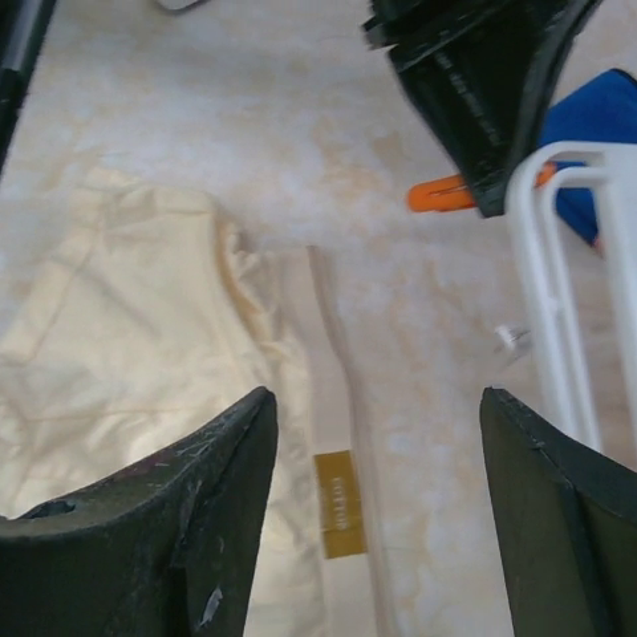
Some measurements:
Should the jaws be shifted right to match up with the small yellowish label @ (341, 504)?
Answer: nope
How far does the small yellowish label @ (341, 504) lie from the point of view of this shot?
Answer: around 31.7 cm
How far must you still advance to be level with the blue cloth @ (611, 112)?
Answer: around 36.3 cm
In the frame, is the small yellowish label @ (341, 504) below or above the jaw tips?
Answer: below
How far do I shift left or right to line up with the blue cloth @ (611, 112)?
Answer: 18.3 cm right
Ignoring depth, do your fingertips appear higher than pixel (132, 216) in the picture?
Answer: nope
